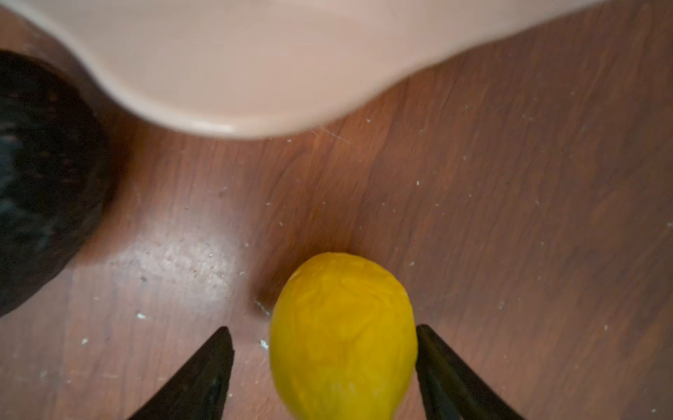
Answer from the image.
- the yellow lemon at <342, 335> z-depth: 7 centimeters
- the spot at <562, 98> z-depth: 10 centimeters
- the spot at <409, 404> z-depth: 13 centimeters
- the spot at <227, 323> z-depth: 11 centimeters
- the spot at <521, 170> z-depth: 11 centimeters
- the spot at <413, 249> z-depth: 11 centimeters
